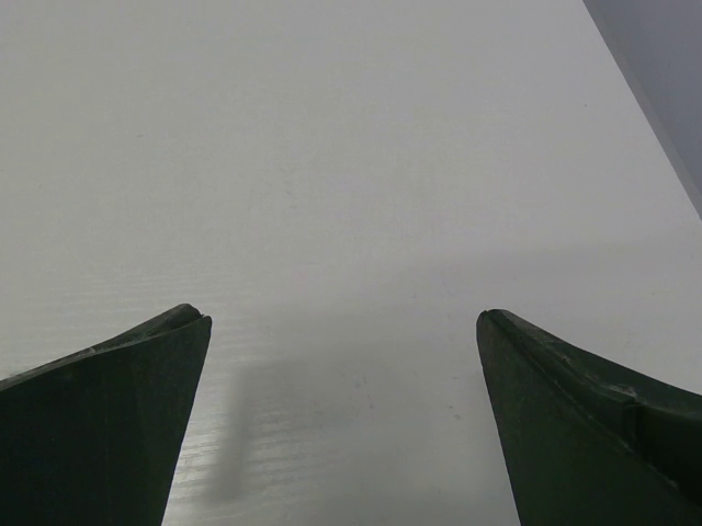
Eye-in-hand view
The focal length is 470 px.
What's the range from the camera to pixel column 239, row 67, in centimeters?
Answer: The depth is 27.7 centimeters.
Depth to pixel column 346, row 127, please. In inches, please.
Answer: It's about 10.3 inches away.
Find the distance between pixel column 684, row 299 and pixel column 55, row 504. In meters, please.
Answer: Estimated: 0.258 meters.
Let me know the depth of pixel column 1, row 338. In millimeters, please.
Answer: Somewhere near 193 millimeters.
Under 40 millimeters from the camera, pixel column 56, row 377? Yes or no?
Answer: no
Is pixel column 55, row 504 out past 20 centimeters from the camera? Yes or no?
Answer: no
